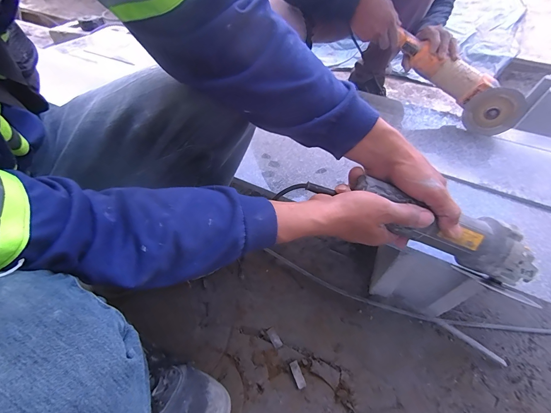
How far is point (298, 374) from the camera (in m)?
0.516
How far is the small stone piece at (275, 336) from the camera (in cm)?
56.4
